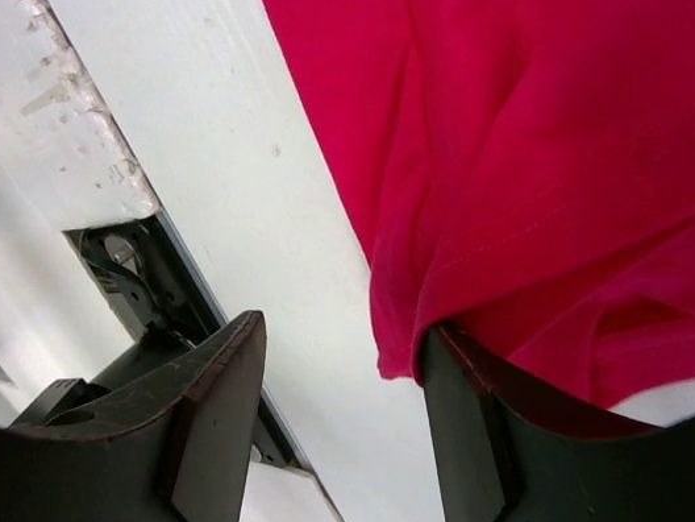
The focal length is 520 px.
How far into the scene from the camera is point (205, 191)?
0.804ft

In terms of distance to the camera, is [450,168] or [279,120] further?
[279,120]

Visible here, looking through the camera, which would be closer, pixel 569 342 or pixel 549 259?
pixel 549 259

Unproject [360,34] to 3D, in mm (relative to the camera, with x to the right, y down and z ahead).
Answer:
(4, -67, 151)

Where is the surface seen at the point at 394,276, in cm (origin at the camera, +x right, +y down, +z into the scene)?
(1.6, 0.5, 18.0)

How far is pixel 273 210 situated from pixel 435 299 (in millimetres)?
99

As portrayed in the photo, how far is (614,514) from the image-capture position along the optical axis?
48 mm

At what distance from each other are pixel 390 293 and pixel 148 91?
0.14 m

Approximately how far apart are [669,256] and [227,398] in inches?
4.98

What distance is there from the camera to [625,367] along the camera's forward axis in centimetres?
17.5

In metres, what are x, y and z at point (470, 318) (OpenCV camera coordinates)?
(0.037, 0.017, 0.158)

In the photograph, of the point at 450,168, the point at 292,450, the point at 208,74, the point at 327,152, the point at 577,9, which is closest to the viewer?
the point at 577,9

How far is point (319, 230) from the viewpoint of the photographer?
0.725 ft

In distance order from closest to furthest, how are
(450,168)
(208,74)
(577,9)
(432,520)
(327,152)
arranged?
(577,9) < (450,168) < (327,152) < (208,74) < (432,520)

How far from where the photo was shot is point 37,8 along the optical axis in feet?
0.76

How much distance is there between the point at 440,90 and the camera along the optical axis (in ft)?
0.48

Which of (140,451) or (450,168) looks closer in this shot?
(140,451)

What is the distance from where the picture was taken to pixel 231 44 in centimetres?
18.9

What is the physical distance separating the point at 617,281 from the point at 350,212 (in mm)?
92

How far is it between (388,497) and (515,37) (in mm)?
278

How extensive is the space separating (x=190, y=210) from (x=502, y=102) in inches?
6.69

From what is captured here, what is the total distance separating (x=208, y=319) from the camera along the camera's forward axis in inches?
11.87

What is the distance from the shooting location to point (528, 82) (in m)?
0.14
